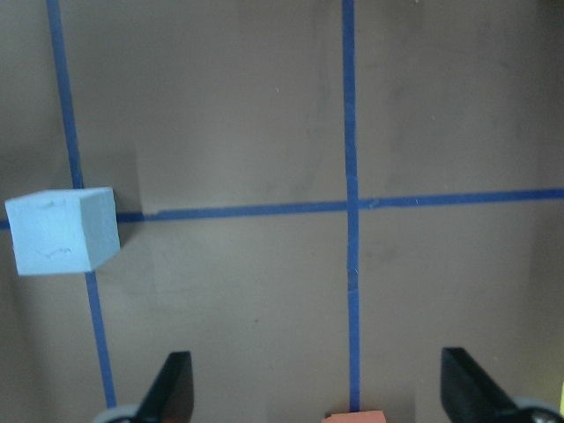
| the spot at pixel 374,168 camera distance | 36.0 cm. |
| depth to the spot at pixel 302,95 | 34.7 cm. |
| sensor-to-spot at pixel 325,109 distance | 35.0 cm. |
